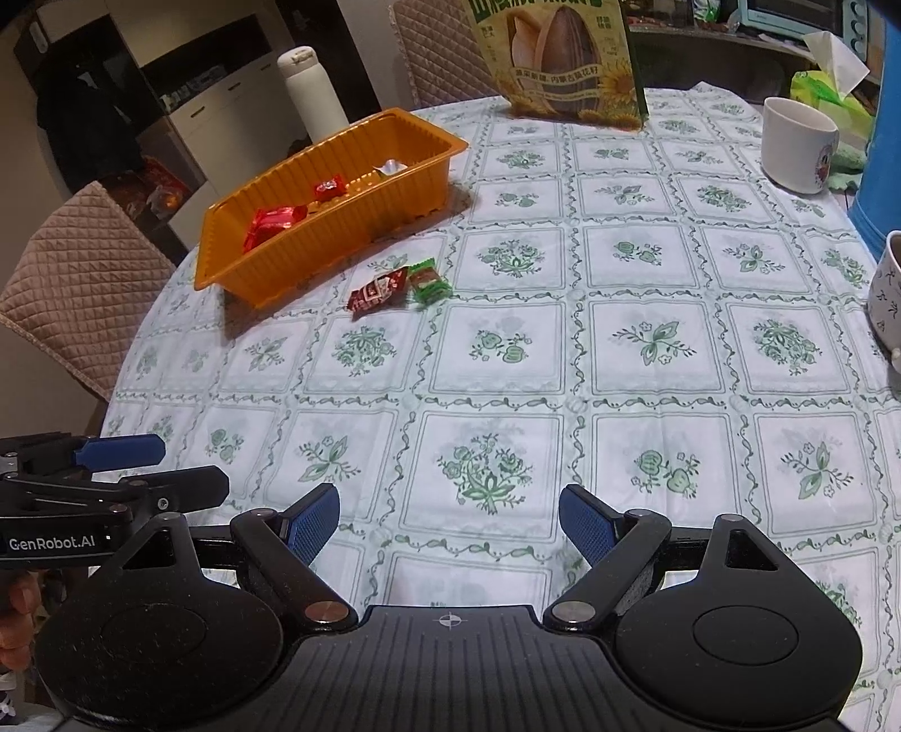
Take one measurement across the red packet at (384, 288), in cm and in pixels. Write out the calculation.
Physical span: about 5.2 cm
Opposite edges: (348, 309), (406, 276)
Span in pixels = sqrt((406 - 348)^2 + (309 - 276)^2) = 67 px
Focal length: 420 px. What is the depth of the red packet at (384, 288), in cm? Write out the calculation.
Depth = focal length * physical span / span in pixels = 420 * 5.2 / 67 = 32.6 cm
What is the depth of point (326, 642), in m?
0.05
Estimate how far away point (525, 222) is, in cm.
33.6
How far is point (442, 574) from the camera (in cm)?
20.2
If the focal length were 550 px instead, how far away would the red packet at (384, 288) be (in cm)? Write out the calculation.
Depth = focal length * physical span / span in pixels = 550 * 5.2 / 67 = 42.7 cm
